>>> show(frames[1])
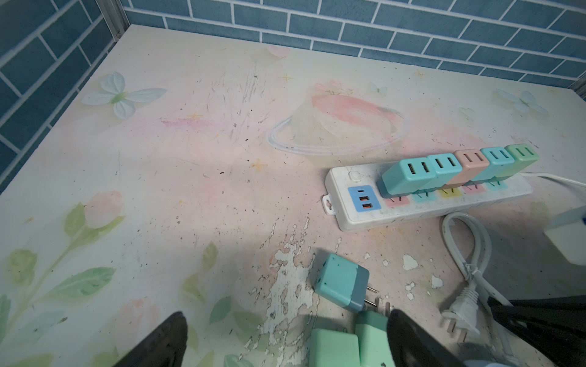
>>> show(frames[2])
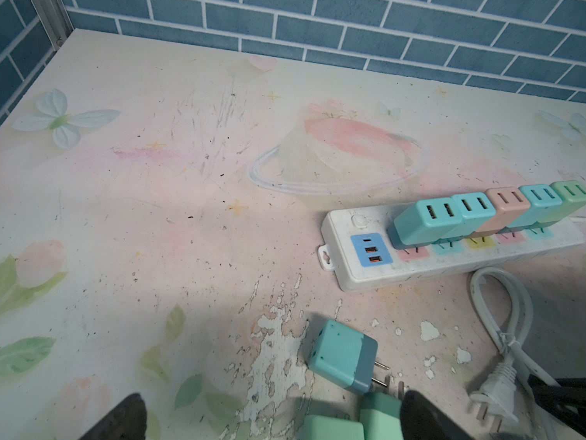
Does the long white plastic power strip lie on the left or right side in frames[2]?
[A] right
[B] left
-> A
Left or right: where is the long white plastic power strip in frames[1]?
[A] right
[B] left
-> A
